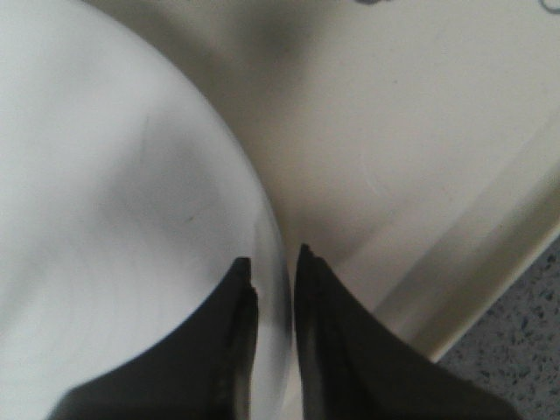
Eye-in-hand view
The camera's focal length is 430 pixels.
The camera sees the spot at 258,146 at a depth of 12.8 centimeters.
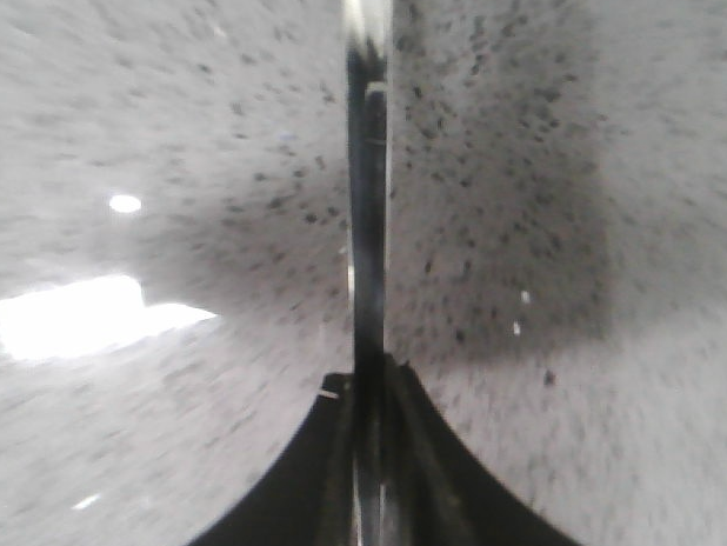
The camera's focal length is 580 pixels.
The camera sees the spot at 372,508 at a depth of 9.8 centimeters.
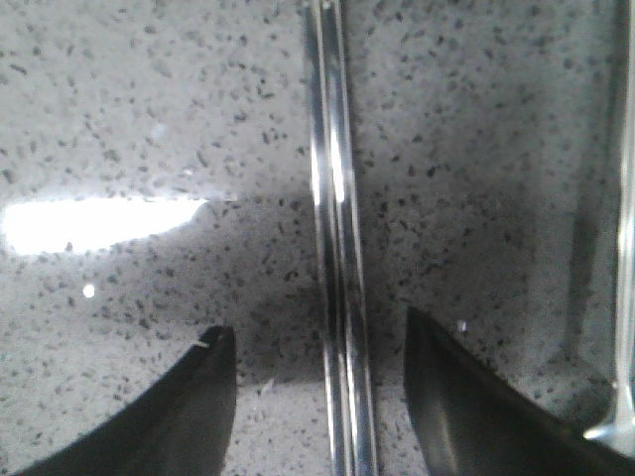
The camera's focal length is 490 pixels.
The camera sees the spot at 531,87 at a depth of 11.6 centimeters.
